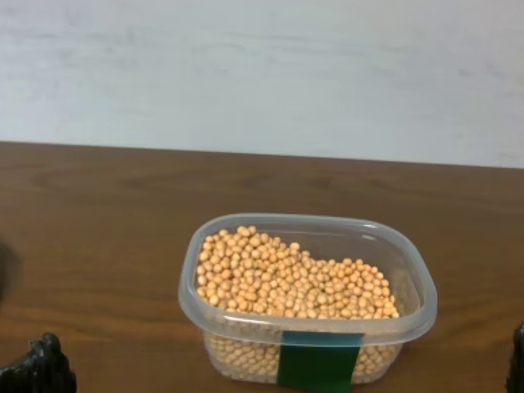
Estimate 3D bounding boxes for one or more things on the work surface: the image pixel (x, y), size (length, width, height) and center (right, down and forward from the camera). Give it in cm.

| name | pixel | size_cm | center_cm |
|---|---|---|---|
| clear plastic container | [243, 347] | [15.2, 11.7, 7.4] | [2.9, 7.7, 30.2] |

